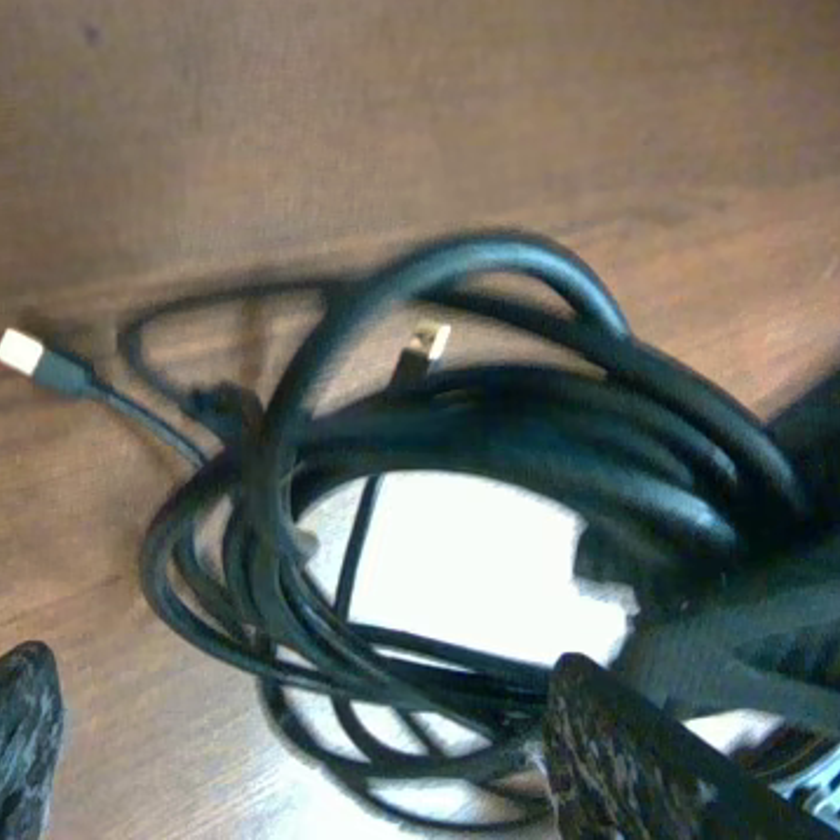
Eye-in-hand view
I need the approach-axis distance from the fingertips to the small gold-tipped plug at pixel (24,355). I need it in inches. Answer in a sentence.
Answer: Counting only the direction the gripper points, the small gold-tipped plug at pixel (24,355) is ahead of the jaw tips by 6.9 inches.
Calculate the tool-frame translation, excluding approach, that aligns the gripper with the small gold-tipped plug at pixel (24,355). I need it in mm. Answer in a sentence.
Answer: The gripper should go 102 millimetres to the left and 24 millimetres down.
